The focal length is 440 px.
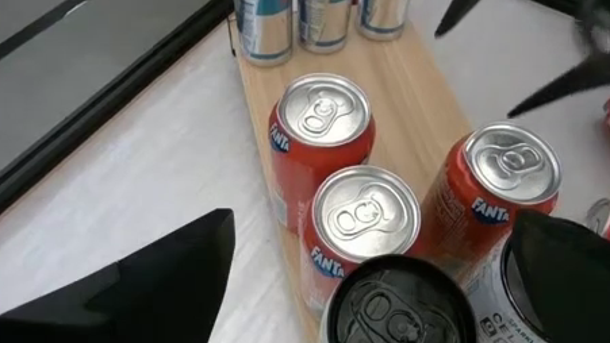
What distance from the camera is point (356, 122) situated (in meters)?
0.245

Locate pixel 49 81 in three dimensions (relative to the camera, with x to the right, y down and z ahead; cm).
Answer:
(-94.2, -33.4, 164.6)

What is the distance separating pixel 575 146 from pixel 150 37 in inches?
67.09

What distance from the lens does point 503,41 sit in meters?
0.529

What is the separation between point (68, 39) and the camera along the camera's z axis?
1759 millimetres

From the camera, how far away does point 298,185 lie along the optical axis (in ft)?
0.862

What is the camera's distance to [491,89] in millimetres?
486

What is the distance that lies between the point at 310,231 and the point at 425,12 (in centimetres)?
43.7

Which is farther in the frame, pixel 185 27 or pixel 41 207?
pixel 185 27

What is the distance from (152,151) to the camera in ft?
1.400

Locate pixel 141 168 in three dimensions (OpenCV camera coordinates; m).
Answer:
(-0.152, -0.004, 0.417)

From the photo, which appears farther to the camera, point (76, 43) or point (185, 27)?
point (76, 43)

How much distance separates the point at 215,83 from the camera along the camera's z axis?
476mm

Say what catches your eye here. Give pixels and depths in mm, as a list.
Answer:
- black-topped can [401,316]: 158 mm

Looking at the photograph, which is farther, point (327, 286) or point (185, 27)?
point (185, 27)

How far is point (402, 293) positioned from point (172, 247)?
0.105 meters

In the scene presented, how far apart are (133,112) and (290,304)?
0.822 feet

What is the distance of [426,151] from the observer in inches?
15.24
